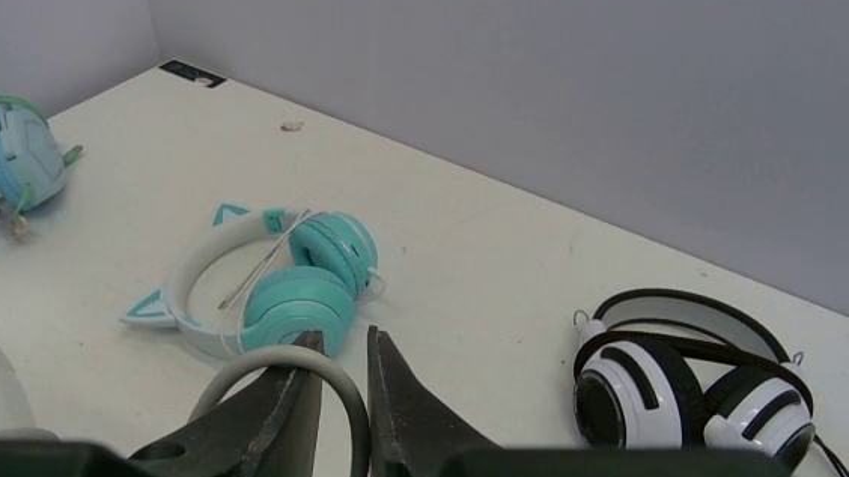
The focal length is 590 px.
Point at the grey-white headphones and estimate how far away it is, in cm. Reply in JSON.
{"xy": [640, 398], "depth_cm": 38.1}
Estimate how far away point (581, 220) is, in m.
0.648
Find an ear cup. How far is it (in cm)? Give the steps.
Pixel: (292, 301)
Edges: (248, 303), (354, 314)
Span in the image = sqrt((354 - 248)**2 + (314 - 303)**2) = 107 px
Actual span ~ 8.4 cm
Depth = focal length * actual span / span in the image = 590 * 8.4 / 107 = 46.3 cm
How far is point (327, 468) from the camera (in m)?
0.432
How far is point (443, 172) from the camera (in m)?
0.701
